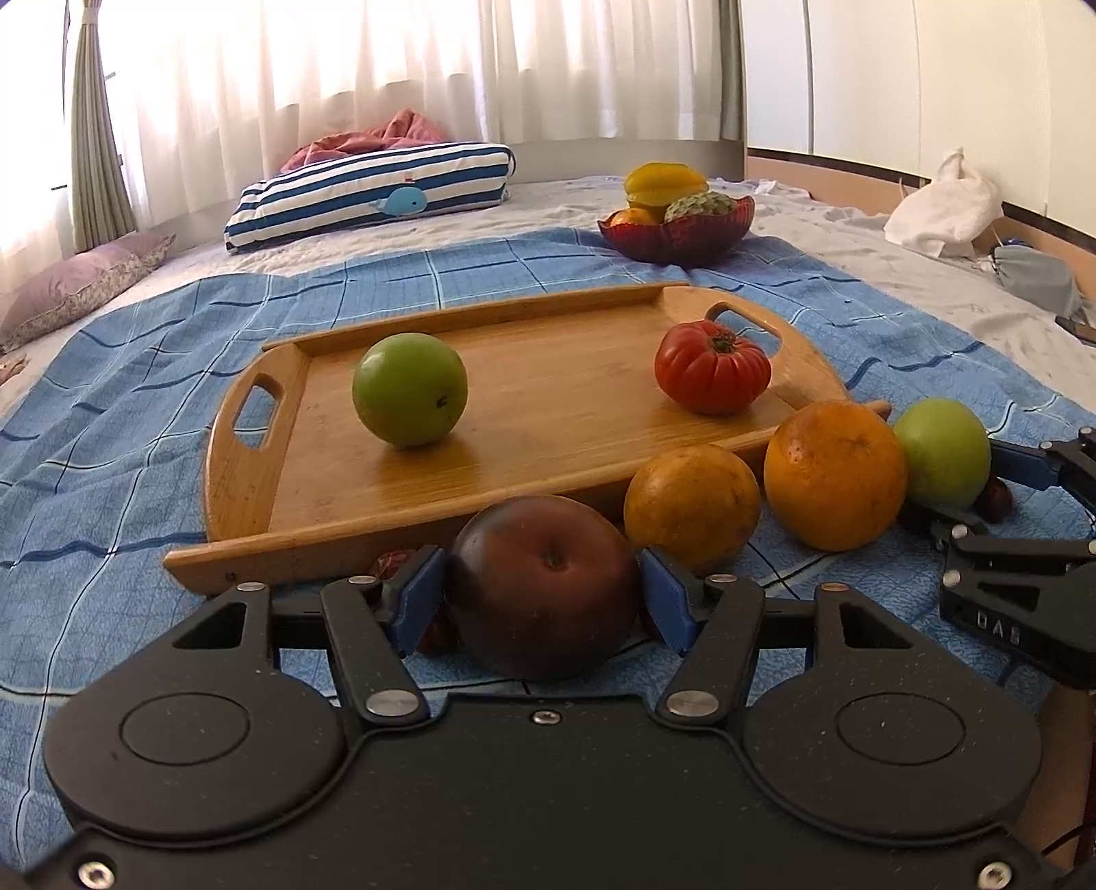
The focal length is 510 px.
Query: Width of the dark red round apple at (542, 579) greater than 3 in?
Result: no
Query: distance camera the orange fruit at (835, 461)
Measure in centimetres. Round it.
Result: 18
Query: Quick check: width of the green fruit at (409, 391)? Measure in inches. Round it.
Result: 2
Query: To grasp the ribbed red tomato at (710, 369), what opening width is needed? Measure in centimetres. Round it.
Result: 6
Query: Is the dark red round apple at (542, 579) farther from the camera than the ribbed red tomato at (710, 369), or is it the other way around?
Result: ribbed red tomato
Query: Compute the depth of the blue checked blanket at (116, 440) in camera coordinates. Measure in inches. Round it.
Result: 12
